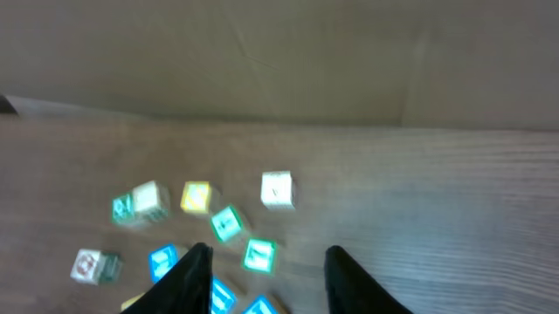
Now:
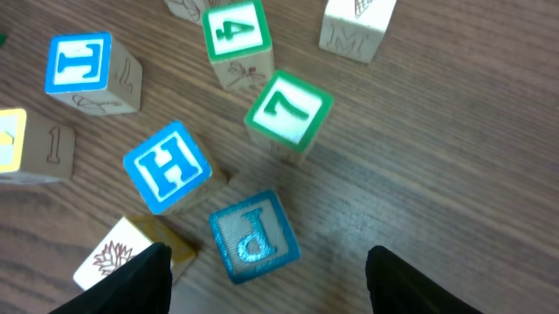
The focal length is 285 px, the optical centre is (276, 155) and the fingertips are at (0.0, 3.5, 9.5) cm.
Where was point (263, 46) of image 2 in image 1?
[239, 228]
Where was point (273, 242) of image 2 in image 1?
out of view
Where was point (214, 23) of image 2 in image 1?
[215, 223]
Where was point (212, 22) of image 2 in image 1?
[214, 223]
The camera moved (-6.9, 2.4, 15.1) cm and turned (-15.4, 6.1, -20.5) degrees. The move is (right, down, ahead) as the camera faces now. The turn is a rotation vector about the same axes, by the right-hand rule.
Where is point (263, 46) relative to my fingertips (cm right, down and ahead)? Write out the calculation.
In image 1: (239, 228)
Lens distortion: small
Corrected for the turn = (239, 228) rotated by (15.4, -6.1, 20.5) degrees = (200, 129)
Parallax in y = 129 - 46 = 83 px
Pixels from centre = 129 - 155 = -26 px
Depth = (focal length × move down - pixels from centre × move ahead) / parallax = (285 × 2.4 - (-26) × 15.1) / 83 = (684 - (-392.6)) / 83 = 1076.6 / 83 = 13.0 cm
Right of the camera = (x - centre x) × depth / focal length = (263 - 276) × 13.0 / 285 = -0.6 cm
Down from the camera = (y - centre y) × depth / focal length = (46 - 155) × 13.0 / 285 = -5.0 cm
Offset = (right, down, depth) - fingertips = (-0.6, -5.0, 13.0) - (0.0, 3.5, 9.5) = (-0.6, -8.5, 3.5) cm
Between the fingers? no
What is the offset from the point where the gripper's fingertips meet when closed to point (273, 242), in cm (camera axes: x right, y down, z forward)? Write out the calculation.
In image 1: out of view, so can't triangulate
Depth ≈ 11.1 cm
Right of the camera = (x - centre x) × depth / focal length = (273 - 276) × 11.1 / 285 = -0.1 cm
Down from the camera = (y - centre y) × depth / focal length = (242 - 155) × 11.1 / 285 = 3.4 cm
Offset = (right, down, depth) - fingertips = (-0.1, 3.4, 11.1) - (0.0, 3.5, 9.5) = (-0.1, -0.1, 1.6) cm
Between the fingers? no
